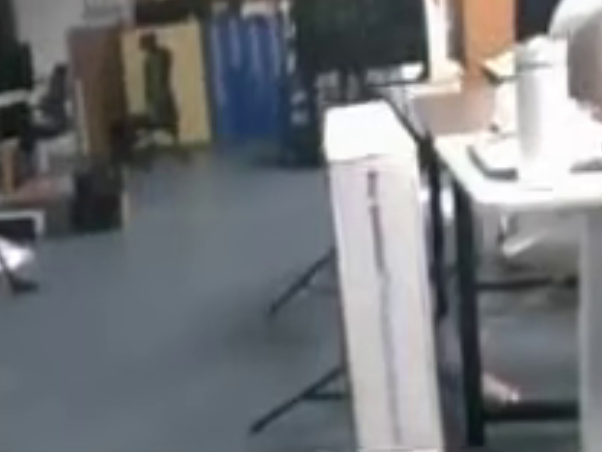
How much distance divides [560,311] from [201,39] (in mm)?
4499

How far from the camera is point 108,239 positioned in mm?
5128

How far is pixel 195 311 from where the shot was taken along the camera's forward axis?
3.695 m

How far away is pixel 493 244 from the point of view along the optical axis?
4013 millimetres

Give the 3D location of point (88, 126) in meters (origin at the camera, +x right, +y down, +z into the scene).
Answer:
(-1.643, -0.768, 7.184)

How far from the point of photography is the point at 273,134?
747.2 centimetres

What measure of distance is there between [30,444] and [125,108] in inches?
193.51

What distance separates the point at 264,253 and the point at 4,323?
4.266 ft

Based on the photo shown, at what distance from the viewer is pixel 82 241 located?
5099mm

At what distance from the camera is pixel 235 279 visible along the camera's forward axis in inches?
161.95

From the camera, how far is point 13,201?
5681mm

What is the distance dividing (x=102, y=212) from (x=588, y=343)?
167.72 inches

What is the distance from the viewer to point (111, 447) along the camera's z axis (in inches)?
100.64

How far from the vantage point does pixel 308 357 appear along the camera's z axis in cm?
312.5

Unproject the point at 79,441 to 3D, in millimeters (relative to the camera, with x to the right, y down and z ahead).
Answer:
(-625, 609, 2610)

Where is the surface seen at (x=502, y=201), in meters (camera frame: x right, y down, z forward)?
(0.250, -0.031, 1.326)
